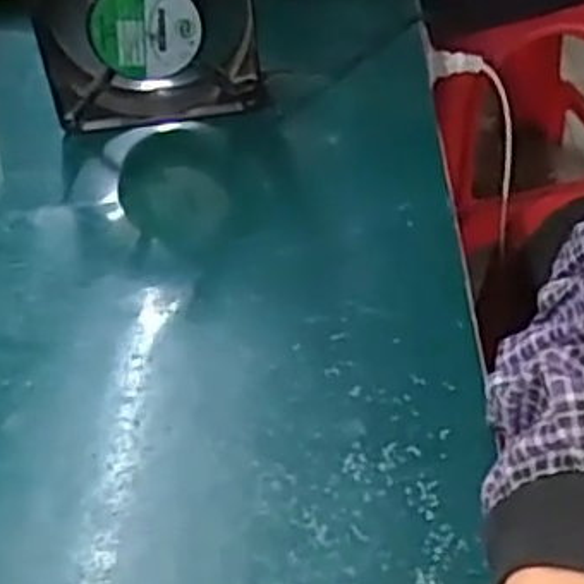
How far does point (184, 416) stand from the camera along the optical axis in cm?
39.4

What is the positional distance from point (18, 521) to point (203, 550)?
0.243 feet

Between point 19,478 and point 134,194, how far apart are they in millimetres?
240

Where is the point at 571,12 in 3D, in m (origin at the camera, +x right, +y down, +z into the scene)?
(0.355, -0.356, 1.247)

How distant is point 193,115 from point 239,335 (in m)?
0.194

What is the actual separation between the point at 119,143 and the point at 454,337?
255mm

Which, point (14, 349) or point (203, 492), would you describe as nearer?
point (203, 492)

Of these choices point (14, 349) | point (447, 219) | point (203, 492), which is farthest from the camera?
point (447, 219)

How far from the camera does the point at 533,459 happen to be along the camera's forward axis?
305 millimetres

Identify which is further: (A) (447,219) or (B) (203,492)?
(A) (447,219)

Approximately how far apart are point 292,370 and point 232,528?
0.080 m

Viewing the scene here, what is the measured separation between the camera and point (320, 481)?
366 mm

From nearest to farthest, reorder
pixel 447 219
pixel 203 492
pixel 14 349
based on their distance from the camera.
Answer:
pixel 203 492, pixel 14 349, pixel 447 219

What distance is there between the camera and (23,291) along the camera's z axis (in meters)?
0.461

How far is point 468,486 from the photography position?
0.359 meters

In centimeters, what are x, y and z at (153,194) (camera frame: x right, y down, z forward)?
(-8.3, -5.8, 57.7)

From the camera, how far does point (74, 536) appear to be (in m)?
0.355

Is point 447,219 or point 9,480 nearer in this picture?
point 9,480

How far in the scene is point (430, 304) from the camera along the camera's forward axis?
16.95 inches

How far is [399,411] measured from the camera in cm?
38.8

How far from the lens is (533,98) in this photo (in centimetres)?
168.7

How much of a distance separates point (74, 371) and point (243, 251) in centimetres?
11.3

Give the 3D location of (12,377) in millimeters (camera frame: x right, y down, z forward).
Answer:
(-123, 37, 420)
